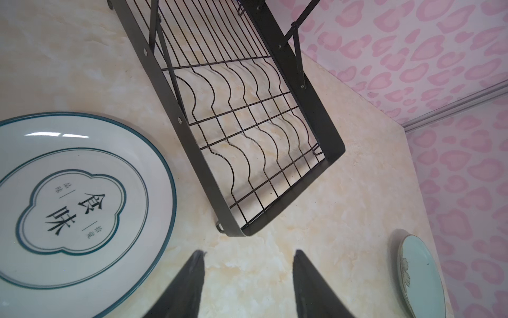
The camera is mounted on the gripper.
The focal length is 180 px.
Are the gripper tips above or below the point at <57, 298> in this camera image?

Above

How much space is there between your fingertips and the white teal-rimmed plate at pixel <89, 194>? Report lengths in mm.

206

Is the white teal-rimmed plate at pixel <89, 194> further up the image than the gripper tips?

Yes

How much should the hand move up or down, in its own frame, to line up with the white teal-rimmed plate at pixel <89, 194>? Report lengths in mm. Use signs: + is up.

-35

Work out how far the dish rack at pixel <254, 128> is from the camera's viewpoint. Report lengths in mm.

342

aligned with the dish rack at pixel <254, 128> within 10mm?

No

